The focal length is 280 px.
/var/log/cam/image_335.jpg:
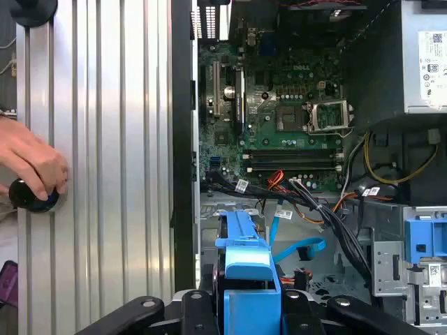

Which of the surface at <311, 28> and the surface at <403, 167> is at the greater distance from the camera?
the surface at <403, 167>
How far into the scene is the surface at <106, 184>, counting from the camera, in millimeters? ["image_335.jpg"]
460 millimeters
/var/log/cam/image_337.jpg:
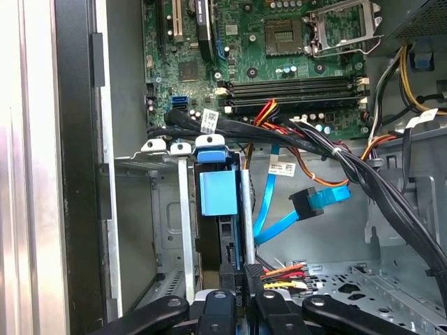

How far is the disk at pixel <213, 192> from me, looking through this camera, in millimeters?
165 millimeters
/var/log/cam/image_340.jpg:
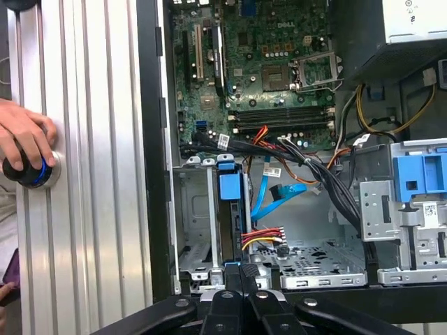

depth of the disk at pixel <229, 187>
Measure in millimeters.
292 millimeters
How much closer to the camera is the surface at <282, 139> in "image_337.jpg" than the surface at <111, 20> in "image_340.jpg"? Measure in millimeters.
230 millimeters
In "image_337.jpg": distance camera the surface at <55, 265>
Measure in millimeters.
327 millimeters
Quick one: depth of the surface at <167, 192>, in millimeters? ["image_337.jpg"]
320 millimeters
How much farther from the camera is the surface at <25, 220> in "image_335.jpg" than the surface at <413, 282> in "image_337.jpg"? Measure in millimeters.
206 millimeters
